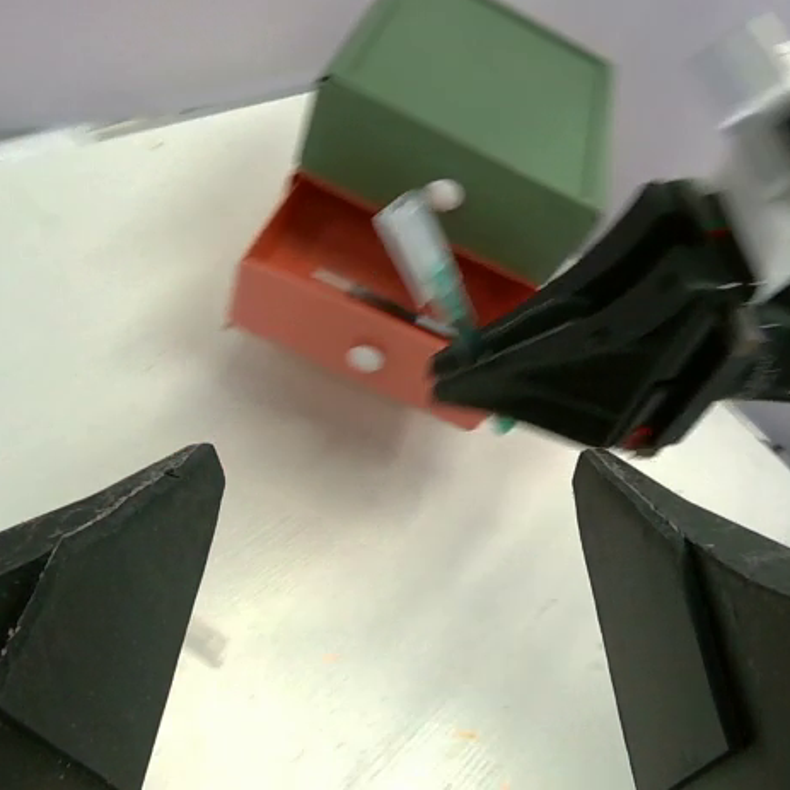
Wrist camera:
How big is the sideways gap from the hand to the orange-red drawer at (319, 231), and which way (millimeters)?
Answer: 72 mm left
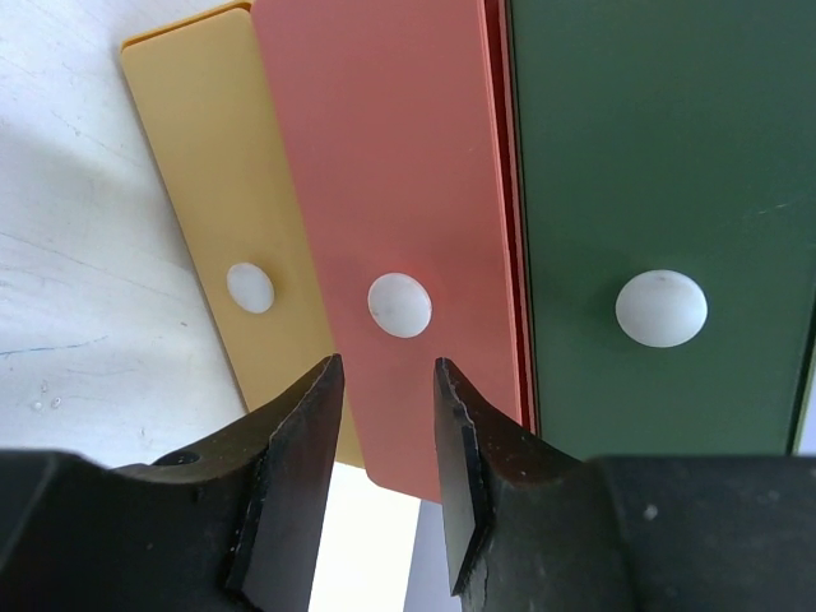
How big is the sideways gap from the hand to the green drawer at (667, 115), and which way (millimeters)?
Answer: 62 mm right
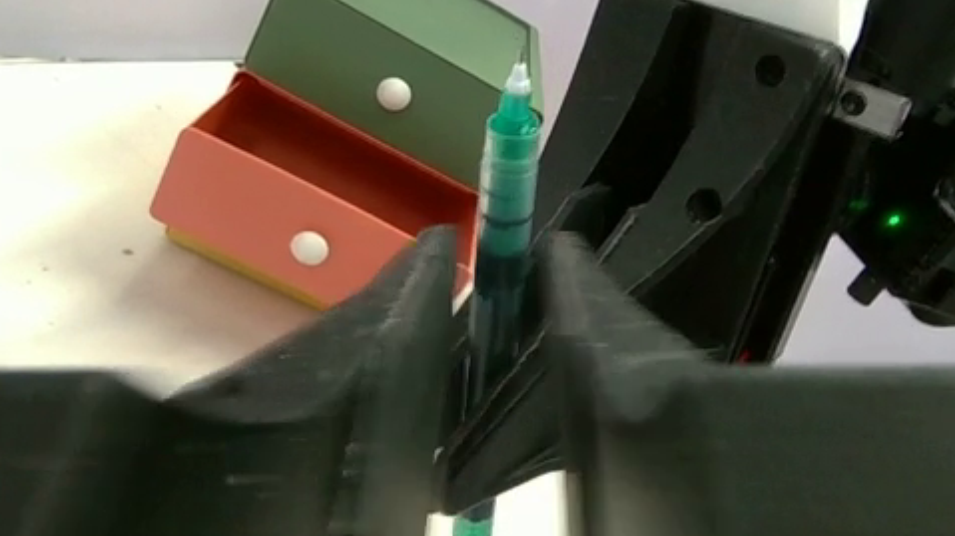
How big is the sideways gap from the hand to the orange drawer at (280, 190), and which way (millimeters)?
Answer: 137 mm left
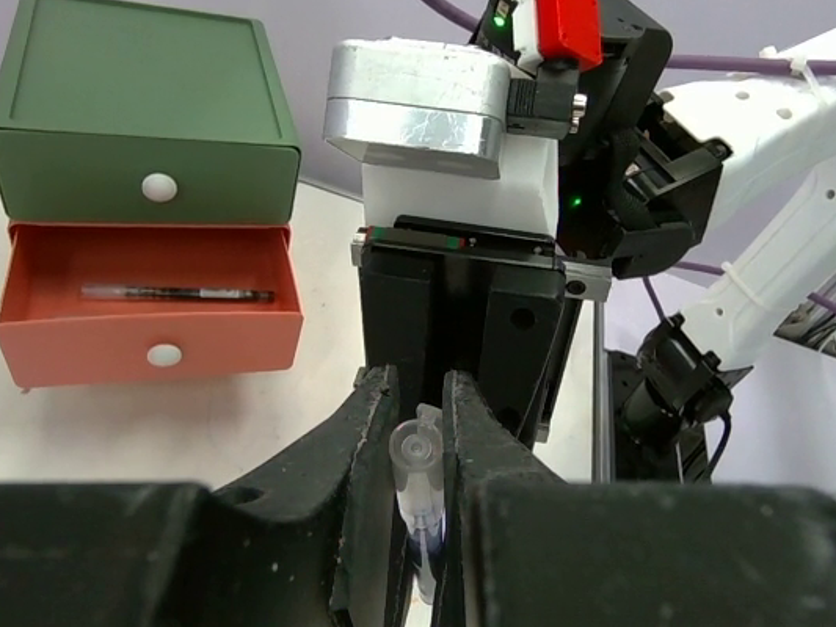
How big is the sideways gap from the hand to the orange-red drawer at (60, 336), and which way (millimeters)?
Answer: 232 mm left
